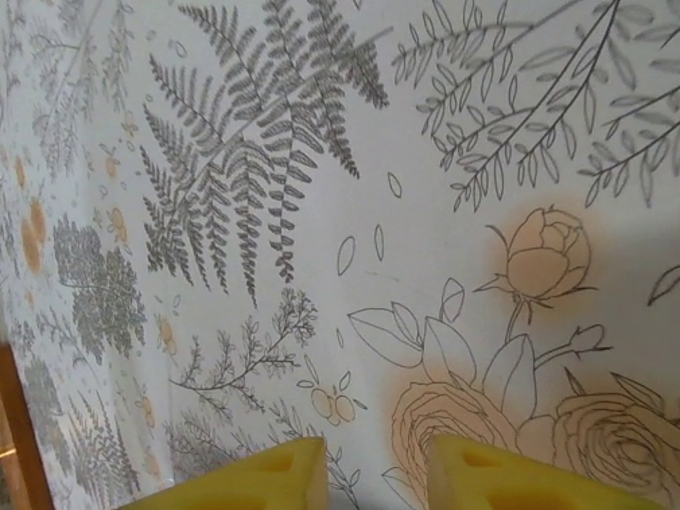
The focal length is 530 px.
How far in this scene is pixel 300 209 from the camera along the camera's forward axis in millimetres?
150

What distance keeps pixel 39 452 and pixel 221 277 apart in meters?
0.449

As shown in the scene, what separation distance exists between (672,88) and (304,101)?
3.47 inches

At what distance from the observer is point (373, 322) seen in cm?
13.6

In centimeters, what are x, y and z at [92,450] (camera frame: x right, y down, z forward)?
(-17.2, 13.6, 37.2)

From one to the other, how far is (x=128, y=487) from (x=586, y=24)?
34.8 centimetres

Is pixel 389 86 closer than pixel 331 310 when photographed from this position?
Yes

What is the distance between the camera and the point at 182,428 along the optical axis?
9.68 inches

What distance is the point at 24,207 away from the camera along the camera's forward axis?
37.8 cm

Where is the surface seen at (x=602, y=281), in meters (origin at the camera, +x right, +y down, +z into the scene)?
(0.047, 0.005, 0.090)

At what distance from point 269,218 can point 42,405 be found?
409 mm

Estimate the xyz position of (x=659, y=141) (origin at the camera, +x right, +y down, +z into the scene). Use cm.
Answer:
(5.0, -1.8, 8.0)

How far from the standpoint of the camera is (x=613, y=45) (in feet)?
0.269

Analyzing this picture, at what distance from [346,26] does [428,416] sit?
0.315ft

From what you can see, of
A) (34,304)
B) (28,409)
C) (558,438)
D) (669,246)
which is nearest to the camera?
(669,246)

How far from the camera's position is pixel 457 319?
11.6cm

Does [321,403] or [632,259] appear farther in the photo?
[321,403]

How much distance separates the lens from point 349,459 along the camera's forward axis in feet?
0.512

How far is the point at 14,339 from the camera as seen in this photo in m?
0.502

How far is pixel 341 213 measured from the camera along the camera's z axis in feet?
0.452

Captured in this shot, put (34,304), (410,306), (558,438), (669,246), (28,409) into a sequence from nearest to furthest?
1. (669,246)
2. (558,438)
3. (410,306)
4. (34,304)
5. (28,409)

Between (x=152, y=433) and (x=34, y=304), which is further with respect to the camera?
(x=34, y=304)

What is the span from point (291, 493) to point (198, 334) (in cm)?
15.2
